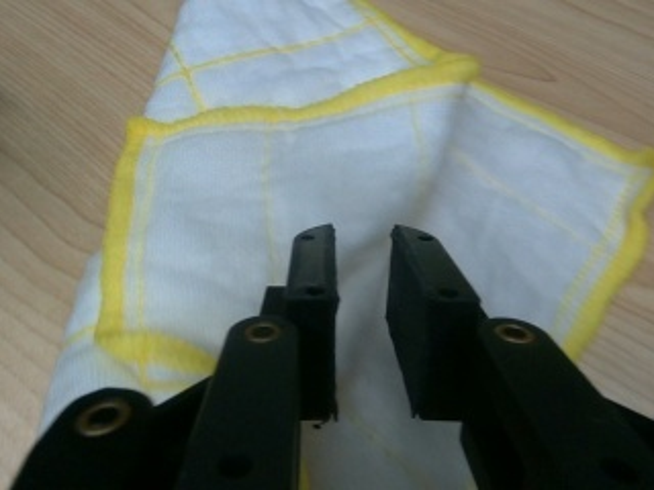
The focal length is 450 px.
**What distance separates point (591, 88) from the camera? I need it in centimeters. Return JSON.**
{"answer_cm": 18.1}

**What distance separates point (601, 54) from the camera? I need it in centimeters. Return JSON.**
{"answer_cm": 19.0}

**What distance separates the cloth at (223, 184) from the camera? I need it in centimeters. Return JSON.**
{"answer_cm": 13.0}

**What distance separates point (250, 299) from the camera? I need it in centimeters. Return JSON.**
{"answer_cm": 11.3}

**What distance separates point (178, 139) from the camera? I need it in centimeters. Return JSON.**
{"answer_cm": 14.0}

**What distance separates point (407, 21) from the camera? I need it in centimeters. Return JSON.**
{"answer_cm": 19.9}

